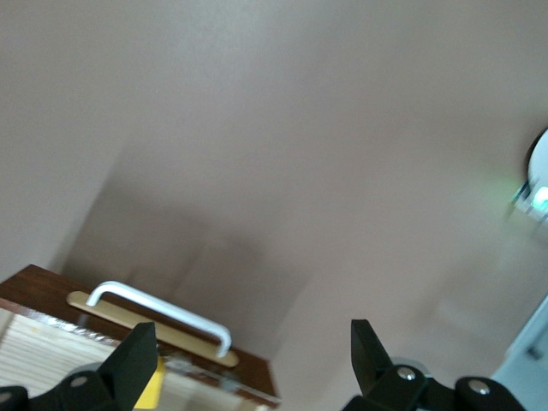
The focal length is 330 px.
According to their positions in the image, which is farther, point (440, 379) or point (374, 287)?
point (440, 379)

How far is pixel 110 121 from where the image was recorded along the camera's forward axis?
0.447 meters

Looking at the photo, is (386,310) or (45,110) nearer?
(45,110)

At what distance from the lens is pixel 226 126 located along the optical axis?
18.68 inches

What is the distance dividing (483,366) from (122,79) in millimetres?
840

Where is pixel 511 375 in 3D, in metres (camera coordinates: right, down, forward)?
(0.480, 0.344, 0.669)

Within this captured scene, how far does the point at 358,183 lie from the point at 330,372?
1.176 feet

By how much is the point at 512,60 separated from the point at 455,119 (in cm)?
12.6

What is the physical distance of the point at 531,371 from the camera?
673 millimetres

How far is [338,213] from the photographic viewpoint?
537mm

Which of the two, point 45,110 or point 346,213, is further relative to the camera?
point 346,213

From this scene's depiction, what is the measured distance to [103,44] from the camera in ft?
1.388

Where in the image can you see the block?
(154, 387)

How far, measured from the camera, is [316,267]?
0.555m

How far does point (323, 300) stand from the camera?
1.880 ft

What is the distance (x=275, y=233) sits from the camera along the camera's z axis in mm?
527

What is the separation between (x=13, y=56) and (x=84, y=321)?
13.41 inches

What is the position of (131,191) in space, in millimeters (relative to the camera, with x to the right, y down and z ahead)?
(-208, -22, 474)

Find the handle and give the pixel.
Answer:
(163, 312)
